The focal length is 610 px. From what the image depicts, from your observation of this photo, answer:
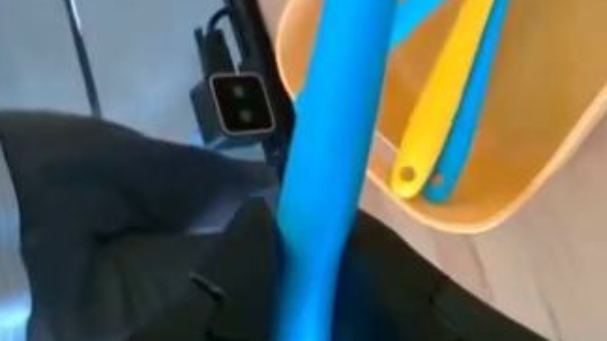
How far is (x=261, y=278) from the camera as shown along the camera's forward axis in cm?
7.5

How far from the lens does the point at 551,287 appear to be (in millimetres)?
309

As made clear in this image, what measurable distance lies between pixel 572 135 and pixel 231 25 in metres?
0.269

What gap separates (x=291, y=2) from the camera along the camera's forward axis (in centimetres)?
29.8

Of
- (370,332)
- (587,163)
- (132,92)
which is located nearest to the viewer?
(370,332)

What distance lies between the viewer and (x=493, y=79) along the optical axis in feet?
1.032

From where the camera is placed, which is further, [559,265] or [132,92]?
[132,92]

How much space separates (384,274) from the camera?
79mm

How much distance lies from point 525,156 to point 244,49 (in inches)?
8.26

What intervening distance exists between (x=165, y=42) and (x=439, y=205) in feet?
5.657

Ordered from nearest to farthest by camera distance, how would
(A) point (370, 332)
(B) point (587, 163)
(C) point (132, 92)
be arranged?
(A) point (370, 332), (B) point (587, 163), (C) point (132, 92)

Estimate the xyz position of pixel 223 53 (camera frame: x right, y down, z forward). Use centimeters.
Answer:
(-5.6, -8.2, 41.7)

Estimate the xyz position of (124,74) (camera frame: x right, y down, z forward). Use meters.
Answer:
(-0.625, -0.336, 2.060)

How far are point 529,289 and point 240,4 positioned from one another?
0.862ft

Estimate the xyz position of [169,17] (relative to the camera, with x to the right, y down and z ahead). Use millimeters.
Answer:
(-418, -474, 1837)

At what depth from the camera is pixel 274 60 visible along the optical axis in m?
0.427

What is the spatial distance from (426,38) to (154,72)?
1.706m

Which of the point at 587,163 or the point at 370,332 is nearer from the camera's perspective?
the point at 370,332

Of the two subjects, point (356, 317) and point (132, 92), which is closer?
point (356, 317)

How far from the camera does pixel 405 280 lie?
7.7cm

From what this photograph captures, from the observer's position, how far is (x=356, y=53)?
8.2 centimetres

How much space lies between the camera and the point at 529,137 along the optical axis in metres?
0.307

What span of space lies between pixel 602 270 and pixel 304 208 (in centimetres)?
25.0
